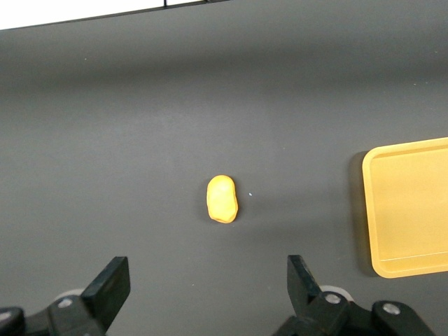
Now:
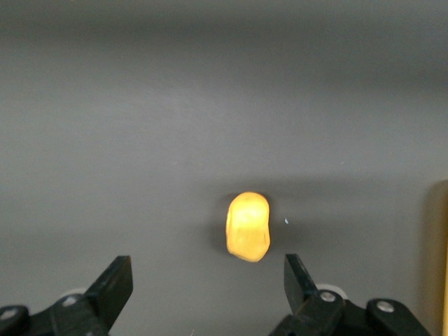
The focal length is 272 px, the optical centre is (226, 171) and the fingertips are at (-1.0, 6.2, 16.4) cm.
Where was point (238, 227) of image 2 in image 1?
[214, 199]
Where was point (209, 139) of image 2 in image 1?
[189, 142]
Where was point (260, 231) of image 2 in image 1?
[229, 200]
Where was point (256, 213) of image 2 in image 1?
[225, 187]
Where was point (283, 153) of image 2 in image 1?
[241, 146]
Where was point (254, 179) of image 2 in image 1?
[223, 166]
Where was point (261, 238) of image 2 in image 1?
[230, 204]
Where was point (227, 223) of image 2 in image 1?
[207, 198]
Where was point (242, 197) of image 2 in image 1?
[215, 179]
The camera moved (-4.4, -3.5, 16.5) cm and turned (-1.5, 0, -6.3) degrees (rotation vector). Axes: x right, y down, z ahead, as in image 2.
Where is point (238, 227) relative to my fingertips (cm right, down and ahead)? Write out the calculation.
Match in image 1: (214, 199)
Lens distortion: small
Corrected for the turn = (214, 199) rotated by (1.5, 0, 6.3) degrees = (211, 190)
Disparity in y = 190 - 227 = -37 px
Pixels from centre = 190 - 171 = 19 px
Depth = (focal length × move down - pixels from centre × move ahead) / disparity = (272 × (-3.5) - 19 × 16.5) / (-37) = (-952 - 313.5) / (-37) = -1265.5 / (-37) = 34.2 cm
Right of the camera = (x - centre x) × depth / focal length = (238 - 226) × 34.2 / 272 = 1.5 cm
Down from the camera = (y - centre y) × depth / focal length = (227 - 171) × 34.2 / 272 = 7.0 cm
Offset = (right, down, depth) - fingertips = (1.5, 7.0, 34.2) - (-1.0, 6.2, 16.4) = (2.5, 0.8, 17.8) cm
Between the fingers? no
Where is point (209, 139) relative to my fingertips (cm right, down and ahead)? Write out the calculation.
Match in image 1: (189, 142)
Lens distortion: small, but there's too little parallax to triangulate reliably
Depth by eye ≈ 37.9 cm
Right of the camera = (x - centre x) × depth / focal length = (209 - 226) × 37.9 / 272 = -2.4 cm
Down from the camera = (y - centre y) × depth / focal length = (139 - 171) × 37.9 / 272 = -4.5 cm
Offset = (right, down, depth) - fingertips = (-2.4, -4.5, 37.9) - (-1.0, 6.2, 16.4) = (-1.4, -10.7, 21.5) cm
Between the fingers? no
